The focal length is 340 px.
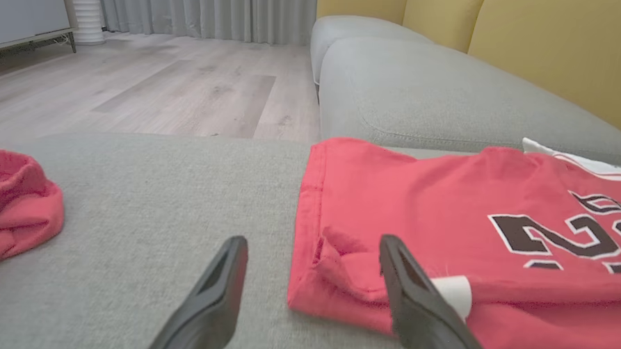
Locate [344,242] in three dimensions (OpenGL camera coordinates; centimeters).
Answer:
(2.0, -4.0, -19.6)

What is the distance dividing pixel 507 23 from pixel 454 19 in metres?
0.460

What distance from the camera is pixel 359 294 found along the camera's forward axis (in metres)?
0.159

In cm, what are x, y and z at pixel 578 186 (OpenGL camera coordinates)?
(22.5, -1.0, -28.0)

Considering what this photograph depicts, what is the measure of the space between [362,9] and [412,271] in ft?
9.315

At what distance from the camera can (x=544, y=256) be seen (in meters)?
0.213

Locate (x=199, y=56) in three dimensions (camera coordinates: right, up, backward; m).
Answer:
(-0.841, 0.892, -2.733)

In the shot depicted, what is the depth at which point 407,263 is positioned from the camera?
0.092m

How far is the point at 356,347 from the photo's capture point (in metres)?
0.154

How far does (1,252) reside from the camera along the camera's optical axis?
0.192 meters

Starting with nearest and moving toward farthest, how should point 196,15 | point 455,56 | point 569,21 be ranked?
point 569,21 → point 455,56 → point 196,15

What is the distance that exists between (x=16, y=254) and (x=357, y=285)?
204 mm

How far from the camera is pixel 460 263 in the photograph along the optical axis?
0.195 metres

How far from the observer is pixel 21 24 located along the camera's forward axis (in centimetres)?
202.7

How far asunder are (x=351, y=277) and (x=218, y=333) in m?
0.108

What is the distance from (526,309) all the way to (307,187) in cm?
16.5

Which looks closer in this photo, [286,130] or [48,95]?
[286,130]

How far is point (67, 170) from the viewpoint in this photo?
0.971 feet

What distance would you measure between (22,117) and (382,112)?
151.9cm

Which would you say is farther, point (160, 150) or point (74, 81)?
point (74, 81)

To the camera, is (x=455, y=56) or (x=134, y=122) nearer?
(x=455, y=56)

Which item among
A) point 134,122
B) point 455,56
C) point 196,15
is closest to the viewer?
point 455,56

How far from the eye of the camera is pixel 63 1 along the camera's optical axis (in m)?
2.408
